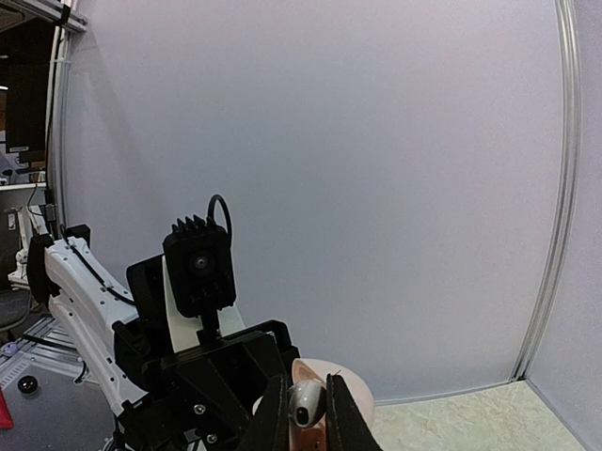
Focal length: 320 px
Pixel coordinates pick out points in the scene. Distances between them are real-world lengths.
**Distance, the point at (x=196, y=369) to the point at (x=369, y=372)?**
Estimated: 54.2 centimeters.

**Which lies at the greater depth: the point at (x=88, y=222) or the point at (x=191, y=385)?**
I'd go with the point at (x=88, y=222).

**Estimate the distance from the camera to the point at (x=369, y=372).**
It's about 60.6 centimeters away.

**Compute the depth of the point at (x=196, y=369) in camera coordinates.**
Maybe 15.5 centimeters.

